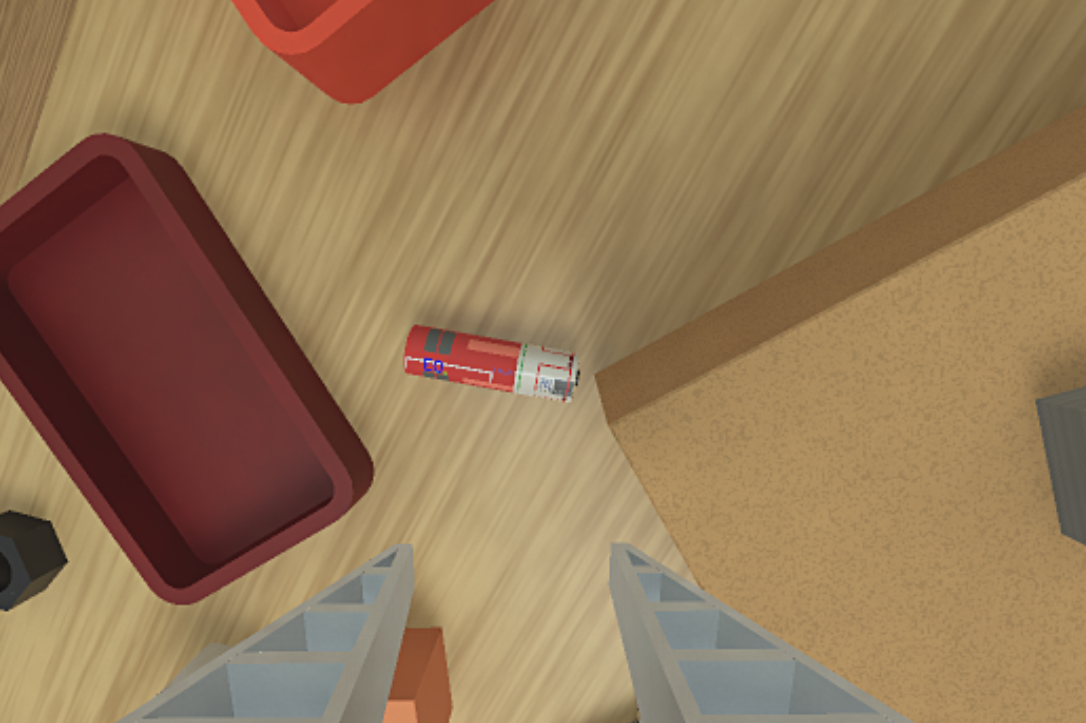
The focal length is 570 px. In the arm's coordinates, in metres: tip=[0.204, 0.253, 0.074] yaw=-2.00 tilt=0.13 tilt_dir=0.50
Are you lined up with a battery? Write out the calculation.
Battery: at (492, 363)
Where the gripper would land: (541, 428)
Offset right in the image ≈ -0.019 m
Offset up in the image ≈ 0.032 m
Image right, in the arm's axes = (cos(yaw), sin(yaw)) = (cos(-2.00), sin(-2.00)) = (-0.416, -0.909)
Image up, in the arm's axes = (-sin(yaw), cos(yaw)) = (0.909, -0.416)
Move = offset right × image right + offset up × image up = -0.019 × (-0.416, -0.909) + 0.032 × (0.909, -0.416) = (0.037, 0.004) m
New position = tip + move = (0.204, 0.253) + (0.037, 0.004) = (0.241, 0.257) m
Length of the move = √(0.037² + 0.004²) = 0.037 m
Lined up (within 0.02 m)? 0.037 ≥ 0.02, so no
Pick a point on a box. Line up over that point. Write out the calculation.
Box: at (903, 447)
Where the gripper would land: (541, 428)
Offset right in the image ≈ 0.097 m
Offset up in the image ≈ 0.020 m, ignoring height (the point only appears below the landing spot because of the viewpoint)
Image right, in the arm's axes = (cos(yaw), sin(yaw)) = (cos(-2.00), sin(-2.00)) = (-0.416, -0.909)
Image up, in the arm's axes = (-sin(yaw), cos(yaw)) = (0.909, -0.416)
Move = offset right × image right + offset up × image up = 0.097 × (-0.416, -0.909) + 0.020 × (0.909, -0.416) = (-0.022, -0.096) m
New position = tip + move = (0.204, 0.253) + (-0.022, -0.096) = (0.182, 0.157) m
Length of the move = √((-0.022)² + (-0.096)²) = 0.098 m
Lined up already (within 0.02 m)? 0.098 ≥ 0.02, so no
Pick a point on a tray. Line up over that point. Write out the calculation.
Tray: at (154, 367)
Where the gripper would land: (541, 428)
Offset right in the image ≈ -0.178 m
Offset up in the image ≈ 0.025 m
Image right, in the arm's axes = (cos(yaw), sin(yaw)) = (cos(-2.00), sin(-2.00)) = (-0.416, -0.909)
Image up, in the arm's axes = (-sin(yaw), cos(yaw)) = (0.909, -0.416)
Move = offset right × image right + offset up × image up = -0.178 × (-0.416, -0.909) + 0.025 × (0.909, -0.416) = (0.097, 0.151) m
New position = tip + move = (0.204, 0.253) + (0.097, 0.151) = (0.301, 0.404) m
Length of the move = √(0.097² + 0.151²) = 0.179 m
Lined up already (within 0.02 m)? 0.179 ≥ 0.02, so no
